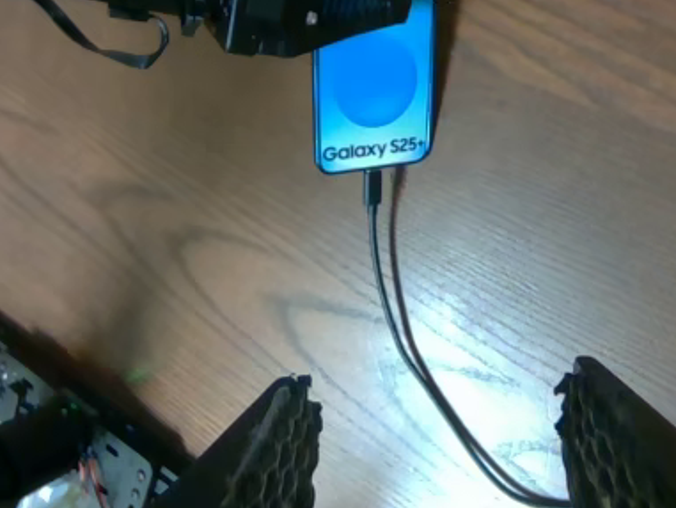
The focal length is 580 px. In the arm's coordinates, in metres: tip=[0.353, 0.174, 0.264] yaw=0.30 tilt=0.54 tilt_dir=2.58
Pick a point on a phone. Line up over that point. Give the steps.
Phone: at (373, 71)
Going straight down, the gripper lands at: (582, 248)
Offset right in the picture ~ -0.117 m
Offset up in the picture ~ 0.105 m
Picture right, in the arm's axes = (cos(yaw), sin(yaw)) = (cos(0.30), sin(0.30)) = (0.955, 0.296)
Picture up, in the arm's axes = (-sin(yaw), cos(yaw)) = (-0.296, 0.955)
Move = offset right * picture right + offset up * picture up = -0.117 * (0.955, 0.296) + 0.105 * (-0.296, 0.955) = (-0.143, 0.066) m
Target = tip + move = (0.353, 0.174) + (-0.143, 0.066) = (0.210, 0.240) m
Distance to move = sqrt((-0.143)**2 + 0.066**2) = 0.157 m
Lined up before moving (within 0.02 m)? 0.157 >= 0.02, so no
